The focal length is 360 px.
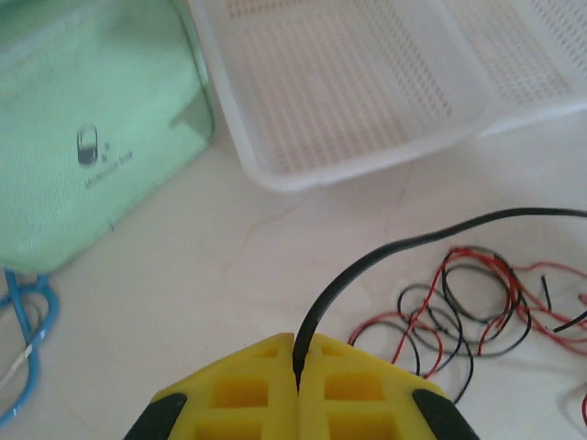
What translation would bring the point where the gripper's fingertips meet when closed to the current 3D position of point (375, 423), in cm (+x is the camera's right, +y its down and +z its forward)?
(1.2, -0.1, -3.4)

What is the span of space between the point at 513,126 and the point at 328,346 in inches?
19.24

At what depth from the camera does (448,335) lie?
382 millimetres

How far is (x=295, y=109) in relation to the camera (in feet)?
1.532

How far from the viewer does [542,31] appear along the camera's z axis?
52.1 centimetres

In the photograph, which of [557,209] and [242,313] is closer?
[242,313]

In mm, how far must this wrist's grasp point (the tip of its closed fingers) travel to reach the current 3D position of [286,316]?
300

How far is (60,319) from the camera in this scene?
378mm

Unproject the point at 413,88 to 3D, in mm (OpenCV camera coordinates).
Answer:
(150, -165, 453)

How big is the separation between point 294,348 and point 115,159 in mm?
316

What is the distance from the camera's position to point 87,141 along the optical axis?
29.9cm

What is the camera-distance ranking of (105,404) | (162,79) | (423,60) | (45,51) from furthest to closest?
(423,60) > (105,404) > (162,79) > (45,51)

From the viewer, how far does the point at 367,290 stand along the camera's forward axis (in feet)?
1.304

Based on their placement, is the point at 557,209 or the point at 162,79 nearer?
the point at 162,79

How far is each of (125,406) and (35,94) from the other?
0.291m

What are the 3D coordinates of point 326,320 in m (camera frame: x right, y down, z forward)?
(0.034, 0.108, 0.385)

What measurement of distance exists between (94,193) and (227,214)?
0.140 metres

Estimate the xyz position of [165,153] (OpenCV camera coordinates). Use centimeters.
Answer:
(-13.8, -7.1, 38.6)

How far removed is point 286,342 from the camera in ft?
0.280

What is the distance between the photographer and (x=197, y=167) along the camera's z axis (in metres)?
0.443

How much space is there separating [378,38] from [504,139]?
21.8 centimetres

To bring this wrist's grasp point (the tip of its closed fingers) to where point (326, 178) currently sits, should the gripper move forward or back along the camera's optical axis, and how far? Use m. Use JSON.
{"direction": "forward", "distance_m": 0.236}

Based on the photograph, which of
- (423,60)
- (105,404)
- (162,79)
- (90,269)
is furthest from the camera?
(423,60)

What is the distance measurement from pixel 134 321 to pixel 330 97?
0.359 m

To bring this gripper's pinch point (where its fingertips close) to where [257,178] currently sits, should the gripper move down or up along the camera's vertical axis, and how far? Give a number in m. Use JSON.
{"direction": "up", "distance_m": 0.072}

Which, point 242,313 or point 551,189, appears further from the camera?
point 551,189

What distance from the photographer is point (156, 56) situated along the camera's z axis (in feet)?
0.957
